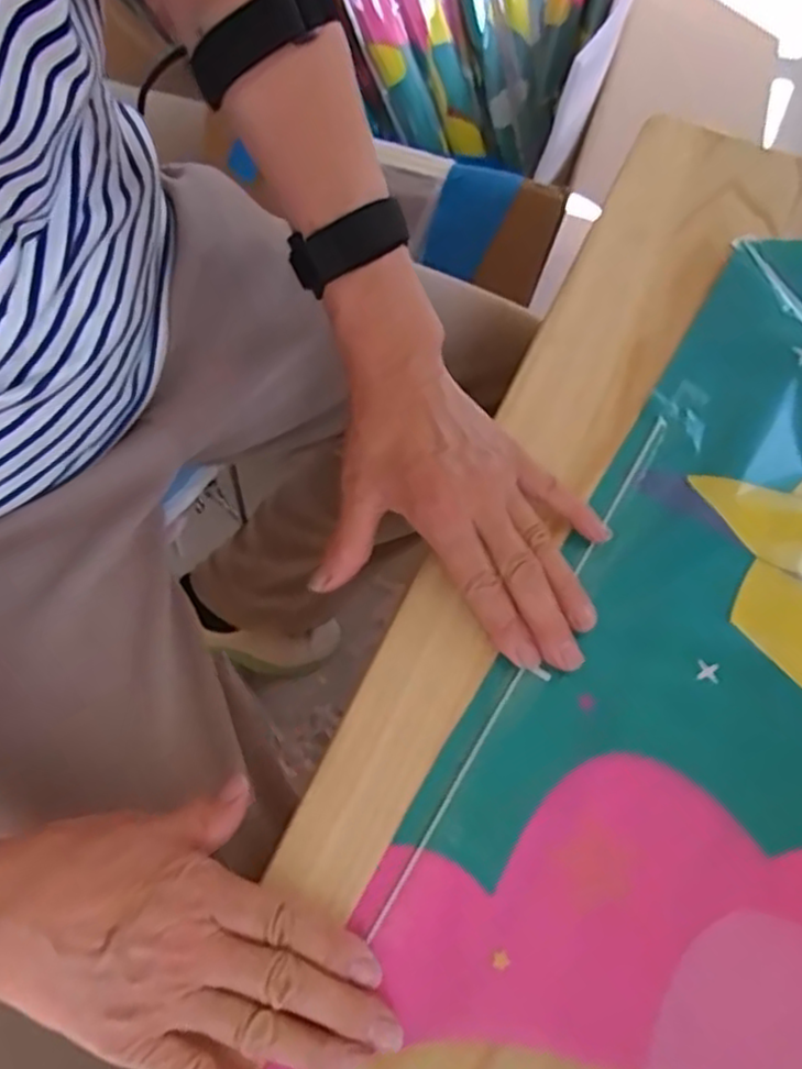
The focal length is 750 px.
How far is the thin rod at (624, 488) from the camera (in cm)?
39.5
